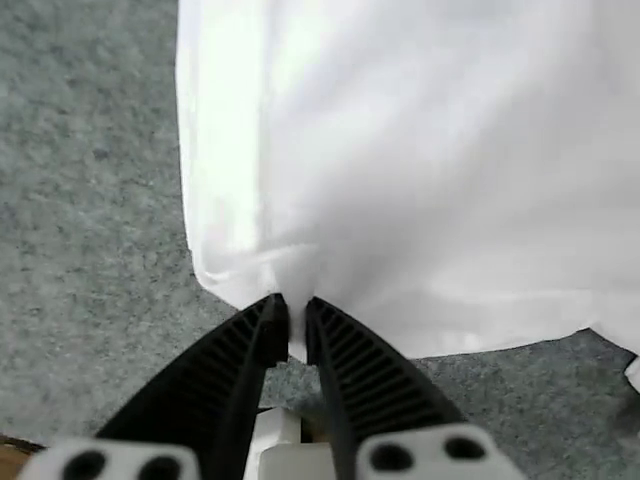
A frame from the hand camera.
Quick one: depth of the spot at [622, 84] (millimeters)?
134 millimeters
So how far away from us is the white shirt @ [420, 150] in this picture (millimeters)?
137 millimeters
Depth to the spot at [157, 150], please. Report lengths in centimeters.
14.2 centimeters
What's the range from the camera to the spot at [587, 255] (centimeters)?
15.6 centimeters
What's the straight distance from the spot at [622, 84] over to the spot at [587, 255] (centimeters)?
5.6 centimeters
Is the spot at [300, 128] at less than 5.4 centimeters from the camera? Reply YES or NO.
NO
